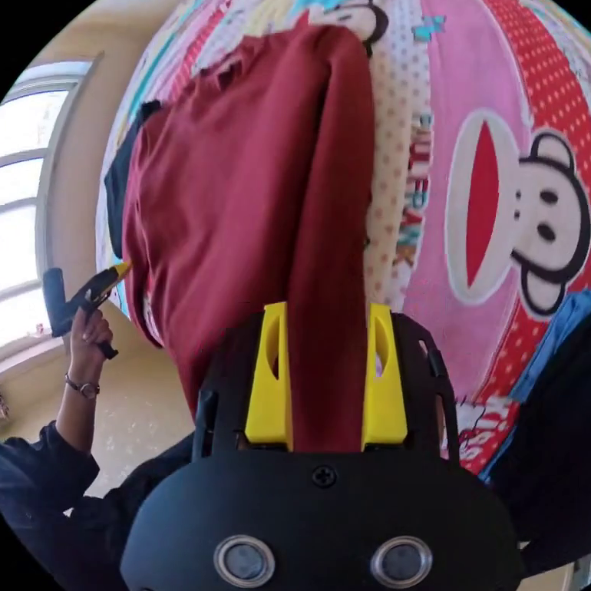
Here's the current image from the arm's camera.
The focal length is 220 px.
The cartoon-print bedspread at x=485, y=196 — depth? Tell me briefly. Somewhere near 12.9 centimetres.
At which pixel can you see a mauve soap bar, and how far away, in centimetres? I can't spot any mauve soap bar.
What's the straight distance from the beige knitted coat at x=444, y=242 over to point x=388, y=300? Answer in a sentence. I don't see any beige knitted coat in this image.
how far is it point x=371, y=186 to point x=379, y=407
Answer in a sentence. I get 18.5 centimetres.
